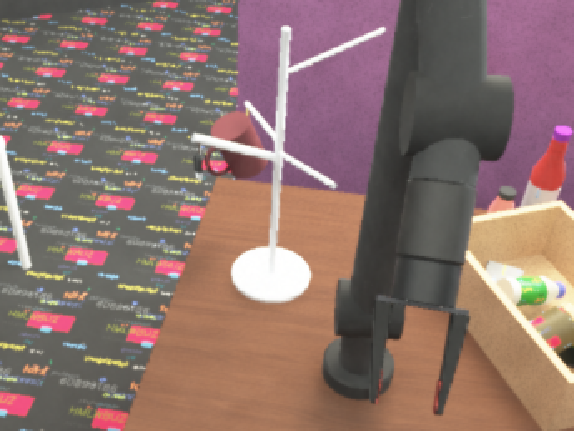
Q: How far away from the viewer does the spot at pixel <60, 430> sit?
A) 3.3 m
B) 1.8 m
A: B)
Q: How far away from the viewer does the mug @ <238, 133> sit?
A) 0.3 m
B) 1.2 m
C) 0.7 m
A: B)
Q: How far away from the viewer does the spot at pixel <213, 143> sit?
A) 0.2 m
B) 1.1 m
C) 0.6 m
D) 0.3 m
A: B)
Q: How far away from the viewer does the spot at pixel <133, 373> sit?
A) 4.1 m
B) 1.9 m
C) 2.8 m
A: B)
